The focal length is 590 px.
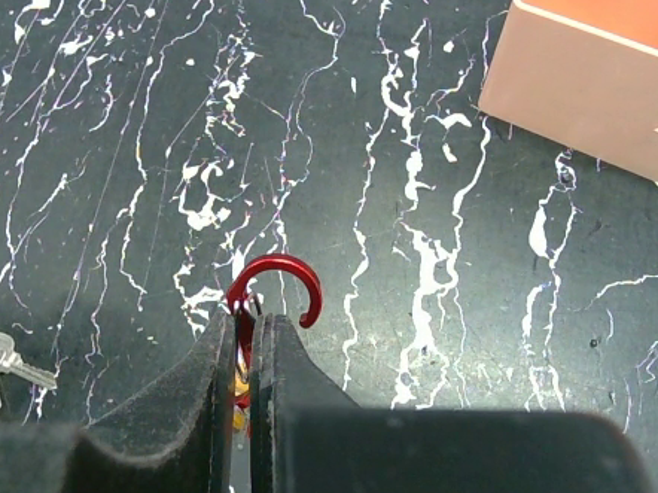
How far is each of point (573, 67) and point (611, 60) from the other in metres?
0.02

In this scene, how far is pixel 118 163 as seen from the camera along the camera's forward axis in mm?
341

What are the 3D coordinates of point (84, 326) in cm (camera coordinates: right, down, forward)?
(-13.6, 4.5, 31.4)

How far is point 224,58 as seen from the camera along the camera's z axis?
0.36 m

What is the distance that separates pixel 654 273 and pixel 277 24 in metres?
0.25

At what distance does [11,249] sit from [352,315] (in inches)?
7.99

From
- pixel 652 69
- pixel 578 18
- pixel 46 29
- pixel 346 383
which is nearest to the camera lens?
pixel 652 69

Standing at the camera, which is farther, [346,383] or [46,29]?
[46,29]

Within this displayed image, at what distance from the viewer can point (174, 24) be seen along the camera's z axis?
0.37m

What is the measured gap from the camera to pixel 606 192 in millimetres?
318

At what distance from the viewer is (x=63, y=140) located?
34.8 cm

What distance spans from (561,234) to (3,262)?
312mm

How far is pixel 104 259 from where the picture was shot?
0.32 meters

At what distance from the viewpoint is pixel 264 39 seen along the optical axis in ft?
1.18

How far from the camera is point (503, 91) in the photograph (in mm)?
311

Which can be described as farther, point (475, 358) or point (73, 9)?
point (73, 9)

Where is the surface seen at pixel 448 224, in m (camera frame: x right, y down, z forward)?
(0.063, -0.012, 0.319)
